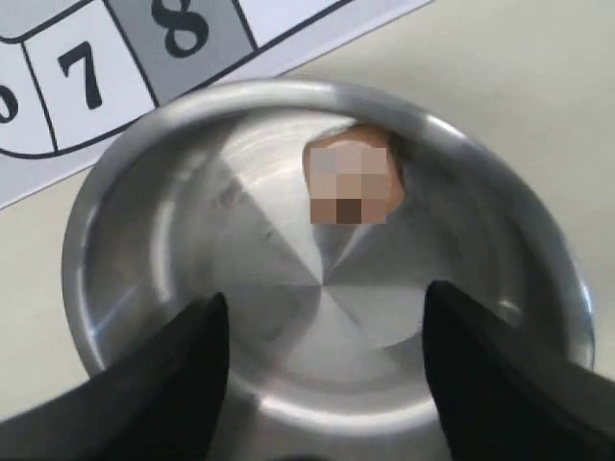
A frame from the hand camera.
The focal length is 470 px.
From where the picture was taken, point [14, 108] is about 20.4 centimetres away.
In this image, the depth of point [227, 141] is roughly 18.5 centimetres.
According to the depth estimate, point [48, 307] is 24.1 centimetres from the camera.
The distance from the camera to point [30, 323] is 24.8 centimetres.
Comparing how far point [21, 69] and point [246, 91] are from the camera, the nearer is point [246, 91].
